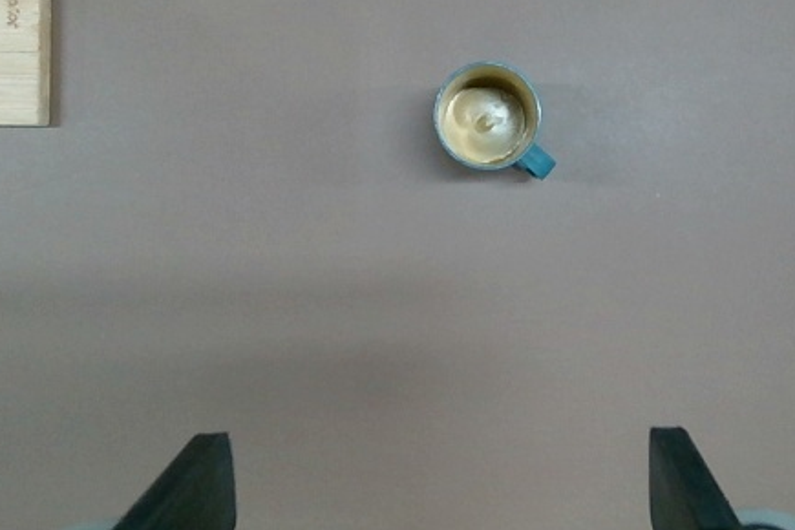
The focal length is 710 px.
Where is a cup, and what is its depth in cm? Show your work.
Location: (487, 114)
Opposite edges: (439, 138), (540, 112)
Size in pixels = √((540 - 439)² + (138 - 112)²) = 104 px
Physical size ≈ 8.8 cm
Depth = focal length · physical size / size in pixels = 710 · 8.8 / 104 = 60.1 cm
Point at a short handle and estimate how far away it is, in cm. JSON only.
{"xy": [534, 163], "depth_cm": 60.8}
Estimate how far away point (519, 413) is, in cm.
63.5
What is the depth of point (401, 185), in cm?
63.4
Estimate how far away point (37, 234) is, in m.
0.63
